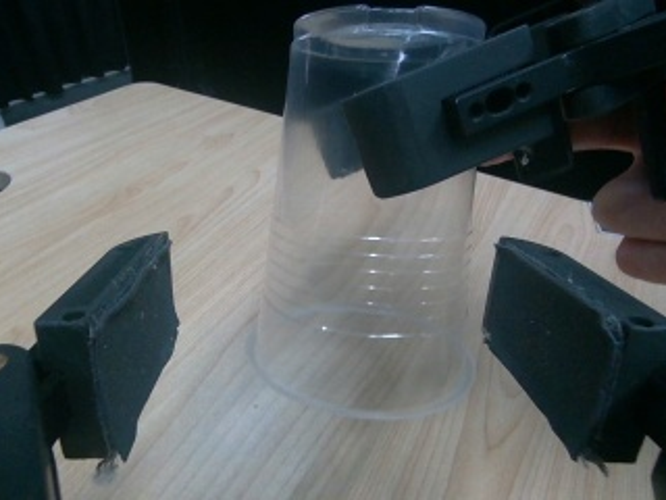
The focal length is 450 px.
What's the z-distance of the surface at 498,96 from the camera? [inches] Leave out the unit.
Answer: 3.8
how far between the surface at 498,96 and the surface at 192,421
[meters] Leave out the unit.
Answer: 0.171
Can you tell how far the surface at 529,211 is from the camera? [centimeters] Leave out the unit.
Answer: 35.3
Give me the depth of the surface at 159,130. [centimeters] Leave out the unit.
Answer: 41.9
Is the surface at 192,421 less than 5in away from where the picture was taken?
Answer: no
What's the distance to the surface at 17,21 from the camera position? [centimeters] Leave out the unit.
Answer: 177.7
